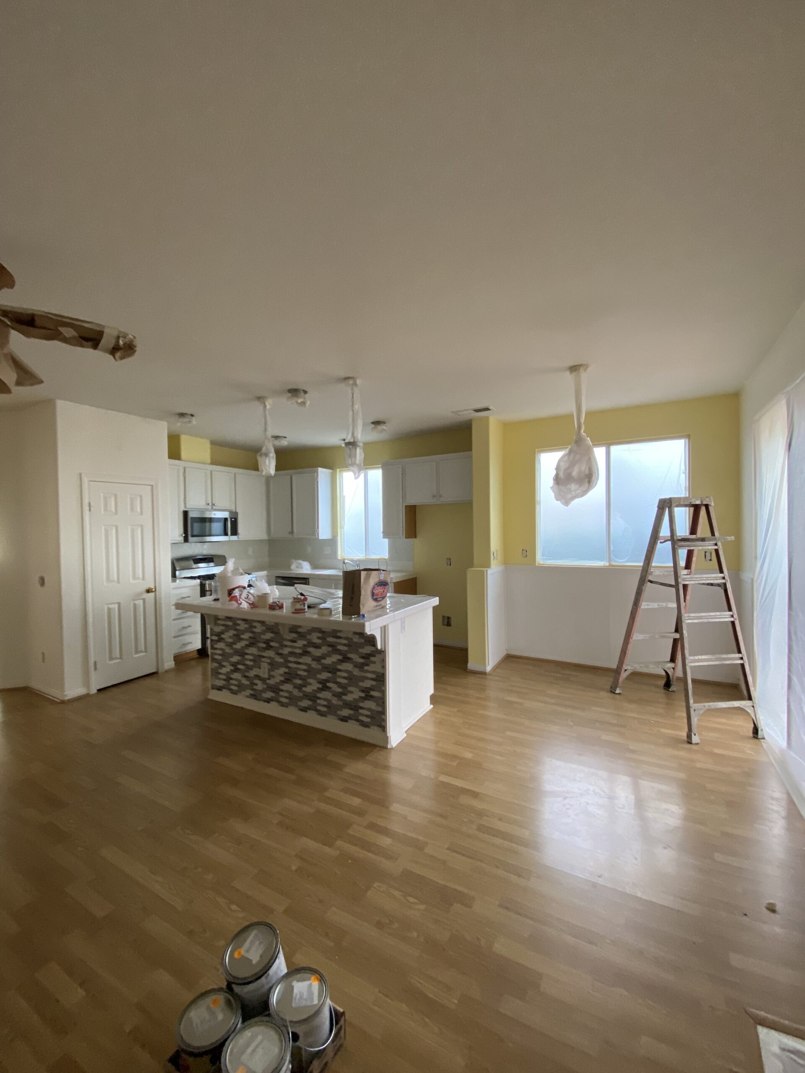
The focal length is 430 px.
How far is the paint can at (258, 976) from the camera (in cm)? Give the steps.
Endpoints: (254, 922), (254, 1017)
Actual size ≈ 28.1 cm
Size in pixels = 1017 - 922 = 95 px
Distance from the camera = focal length * actual size / size in pixels = 430 * 28.1 / 95 = 127.2 cm
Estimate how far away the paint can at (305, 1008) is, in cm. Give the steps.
Endpoints: (306, 966), (306, 1048)
Actual size ≈ 22.7 cm
Size in pixels = 1048 - 966 = 82 px
Distance from the camera = focal length * actual size / size in pixels = 430 * 22.7 / 82 = 119.0 cm
